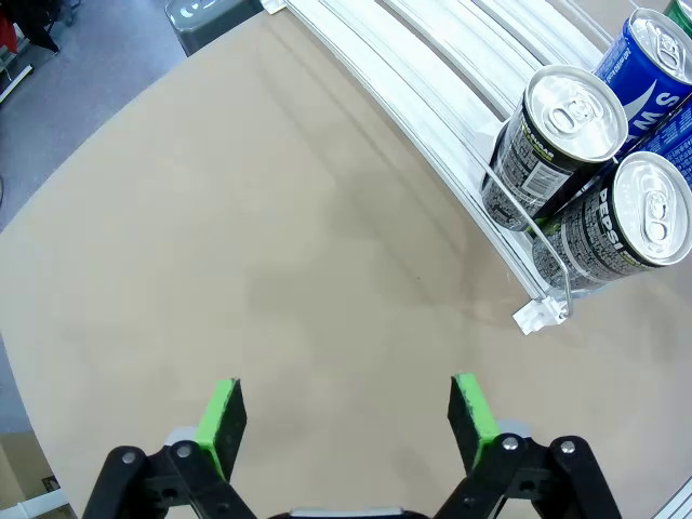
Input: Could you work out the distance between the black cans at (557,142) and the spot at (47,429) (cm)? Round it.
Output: ~46 centimetres
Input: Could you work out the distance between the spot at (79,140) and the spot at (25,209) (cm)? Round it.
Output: ~144 centimetres
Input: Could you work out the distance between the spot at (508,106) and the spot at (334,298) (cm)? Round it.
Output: ~20 centimetres
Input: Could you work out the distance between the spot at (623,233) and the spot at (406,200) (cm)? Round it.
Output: ~16 centimetres
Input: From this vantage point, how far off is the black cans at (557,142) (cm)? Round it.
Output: ~14 centimetres
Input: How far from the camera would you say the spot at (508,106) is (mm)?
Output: ~271 millimetres
